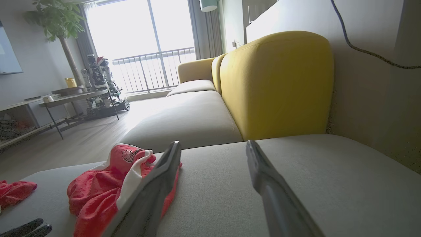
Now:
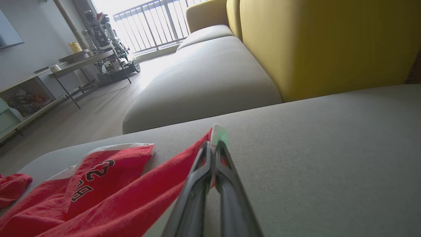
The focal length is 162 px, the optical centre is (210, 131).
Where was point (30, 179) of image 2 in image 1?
[36, 185]
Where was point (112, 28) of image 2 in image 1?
[110, 71]
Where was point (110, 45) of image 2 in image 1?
[105, 85]
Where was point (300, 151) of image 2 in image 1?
[236, 167]
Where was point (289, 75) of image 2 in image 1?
[246, 124]
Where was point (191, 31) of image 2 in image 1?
[181, 81]
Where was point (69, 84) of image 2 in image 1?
[57, 114]
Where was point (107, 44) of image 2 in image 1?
[103, 83]
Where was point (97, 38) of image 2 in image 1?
[94, 77]
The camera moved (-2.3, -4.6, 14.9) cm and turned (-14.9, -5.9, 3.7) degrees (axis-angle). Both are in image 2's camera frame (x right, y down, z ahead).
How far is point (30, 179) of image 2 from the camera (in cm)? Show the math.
In image 1: (36, 185)
Lens distortion: too large to triangulate
Depth ≈ 32.0 cm
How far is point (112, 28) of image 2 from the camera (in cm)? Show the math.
In image 1: (110, 71)
Lens distortion: small
Without the rotation = (110, 71) rotated by (14.9, 5.9, -3.7) degrees = (115, 30)
Disparity in x = 115 - 112 = 3 px, too small to triangulate
Depth ≈ 250.2 cm
